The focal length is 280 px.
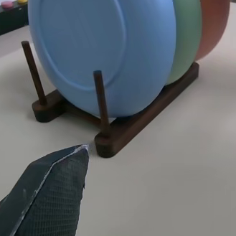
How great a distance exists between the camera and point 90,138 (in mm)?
315

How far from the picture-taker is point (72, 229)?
3.38 inches

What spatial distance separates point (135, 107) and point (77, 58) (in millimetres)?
73

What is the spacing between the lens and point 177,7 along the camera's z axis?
0.25 metres

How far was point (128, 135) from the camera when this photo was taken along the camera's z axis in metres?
0.29

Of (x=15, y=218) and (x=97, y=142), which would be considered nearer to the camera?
(x=15, y=218)

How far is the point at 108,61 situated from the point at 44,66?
3.50 inches

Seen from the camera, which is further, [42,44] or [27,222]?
[42,44]

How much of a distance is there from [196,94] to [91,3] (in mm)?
178

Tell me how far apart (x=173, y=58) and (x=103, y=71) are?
70 millimetres

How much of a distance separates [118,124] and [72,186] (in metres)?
0.21

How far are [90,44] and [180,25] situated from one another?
3.38 inches

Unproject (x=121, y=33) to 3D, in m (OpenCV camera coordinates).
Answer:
(0.004, -0.072, 0.247)

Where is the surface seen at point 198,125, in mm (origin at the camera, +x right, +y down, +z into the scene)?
(91, 9, 312)

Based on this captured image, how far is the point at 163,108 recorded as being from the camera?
338mm

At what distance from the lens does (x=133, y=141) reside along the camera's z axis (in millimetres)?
300

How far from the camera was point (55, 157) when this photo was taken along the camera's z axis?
8.5cm

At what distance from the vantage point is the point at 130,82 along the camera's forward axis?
25.9 cm

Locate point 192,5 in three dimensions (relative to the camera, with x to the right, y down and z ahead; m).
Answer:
(0.068, -0.103, 0.255)

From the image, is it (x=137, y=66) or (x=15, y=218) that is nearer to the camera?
(x=15, y=218)

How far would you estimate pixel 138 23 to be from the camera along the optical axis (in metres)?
0.24
